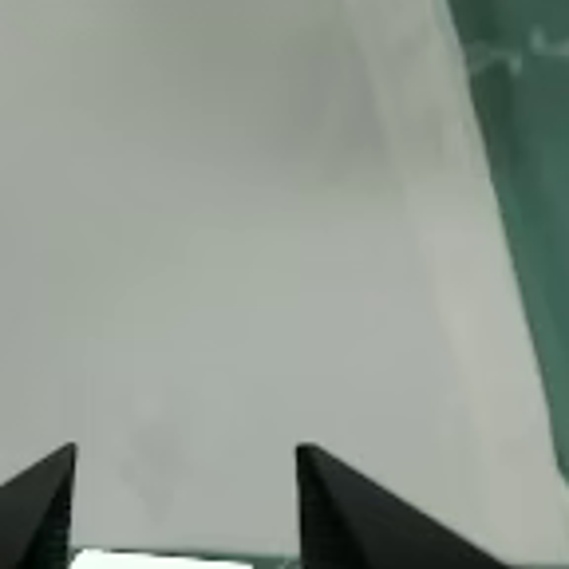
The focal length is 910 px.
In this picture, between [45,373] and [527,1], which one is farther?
[45,373]

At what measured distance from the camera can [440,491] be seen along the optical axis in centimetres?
25.7

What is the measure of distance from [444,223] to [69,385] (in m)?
0.151

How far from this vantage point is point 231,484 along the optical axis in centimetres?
29.2

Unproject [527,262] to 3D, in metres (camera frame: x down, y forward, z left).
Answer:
(-0.005, 0.228, -0.058)

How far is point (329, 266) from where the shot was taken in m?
0.253

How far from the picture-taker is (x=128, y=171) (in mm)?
277

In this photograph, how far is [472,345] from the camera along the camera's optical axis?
0.241 meters

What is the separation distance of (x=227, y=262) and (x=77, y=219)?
0.059 metres

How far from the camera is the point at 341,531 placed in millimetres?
163

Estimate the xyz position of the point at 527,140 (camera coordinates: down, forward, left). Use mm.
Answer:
(-34, 220, -56)

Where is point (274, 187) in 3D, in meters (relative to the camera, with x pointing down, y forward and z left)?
(-0.027, 0.254, 0.003)

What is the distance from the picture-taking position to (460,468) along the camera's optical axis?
9.91 inches

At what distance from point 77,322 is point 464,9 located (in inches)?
6.36

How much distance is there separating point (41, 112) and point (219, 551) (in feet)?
0.516

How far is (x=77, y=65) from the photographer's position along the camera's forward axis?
0.902ft

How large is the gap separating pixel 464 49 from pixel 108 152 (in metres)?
0.114

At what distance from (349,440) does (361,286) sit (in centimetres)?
4.8

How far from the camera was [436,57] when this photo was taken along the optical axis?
0.736 ft
